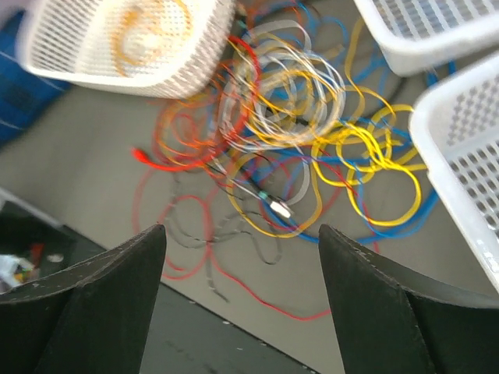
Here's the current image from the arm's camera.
To be in line with the white basket at column 433, row 42, the fingertips should slide 156 millimetres to the right.
The fingertips would draw even with the white basket at column 433, row 42 after a forward move of 172 millimetres.
